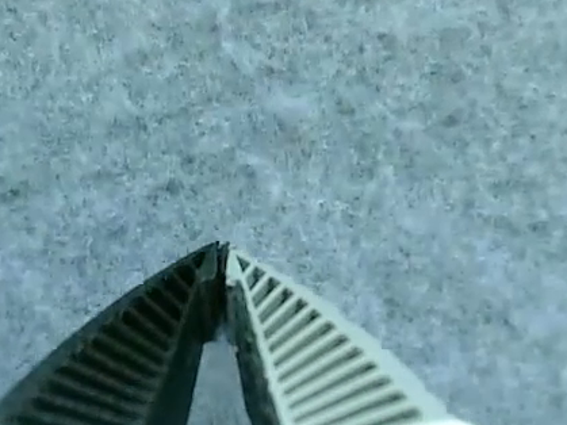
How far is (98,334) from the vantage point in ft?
0.328

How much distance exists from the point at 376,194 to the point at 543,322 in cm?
4.4

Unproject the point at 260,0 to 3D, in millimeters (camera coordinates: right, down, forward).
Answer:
(-5, -49, 140)

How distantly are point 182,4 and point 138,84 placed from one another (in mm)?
21

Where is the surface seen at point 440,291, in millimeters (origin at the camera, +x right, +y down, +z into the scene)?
(34, 17, 136)

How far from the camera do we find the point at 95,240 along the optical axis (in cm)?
13.8

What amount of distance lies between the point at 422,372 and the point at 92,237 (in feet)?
0.258

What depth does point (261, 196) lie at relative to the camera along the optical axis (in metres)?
0.137

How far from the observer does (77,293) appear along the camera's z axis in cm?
13.8

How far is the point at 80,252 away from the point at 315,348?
0.067 meters

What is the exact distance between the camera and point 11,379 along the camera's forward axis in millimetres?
138

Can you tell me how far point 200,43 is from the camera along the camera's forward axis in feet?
0.458

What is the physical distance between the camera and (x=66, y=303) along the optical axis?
13.8 cm

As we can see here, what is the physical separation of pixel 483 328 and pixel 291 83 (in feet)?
0.223

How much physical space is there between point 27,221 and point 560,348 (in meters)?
0.121

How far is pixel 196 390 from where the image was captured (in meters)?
0.136

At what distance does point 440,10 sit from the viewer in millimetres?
139

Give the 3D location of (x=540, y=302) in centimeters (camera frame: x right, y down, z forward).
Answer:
(5.5, 1.9, 13.5)
